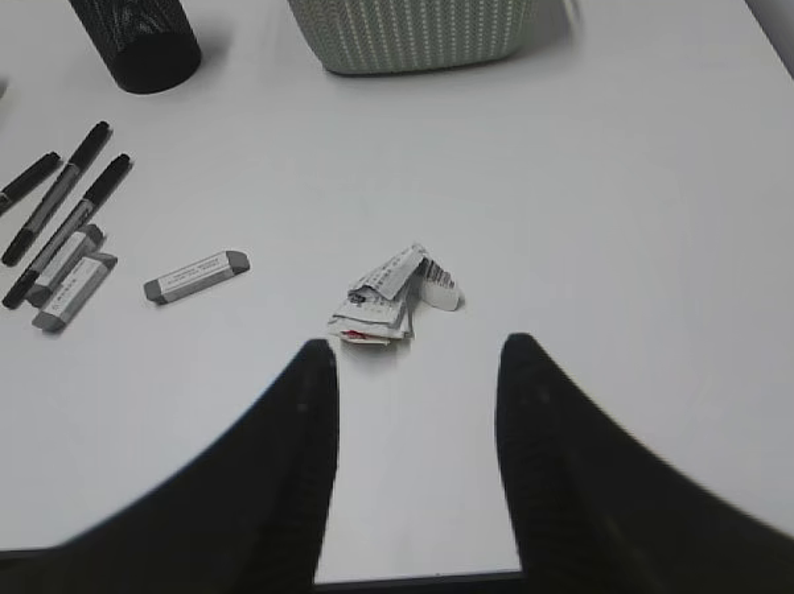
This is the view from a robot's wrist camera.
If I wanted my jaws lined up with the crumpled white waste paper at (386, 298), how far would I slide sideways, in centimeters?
In the left-right direction, the crumpled white waste paper at (386, 298) is displaced from the claw by 1.4 cm left.
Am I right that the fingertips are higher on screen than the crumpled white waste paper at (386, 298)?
No.
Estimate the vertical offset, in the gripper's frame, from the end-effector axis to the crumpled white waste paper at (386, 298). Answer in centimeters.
The up/down offset of the crumpled white waste paper at (386, 298) from the tool axis, in gripper coordinates, is 9.7 cm down.
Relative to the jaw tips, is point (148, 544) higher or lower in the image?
Point (148, 544) is lower in the image.
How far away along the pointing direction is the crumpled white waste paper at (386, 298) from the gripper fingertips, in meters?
Along where the gripper points, the separation between its tips and the crumpled white waste paper at (386, 298) is 0.213 m.
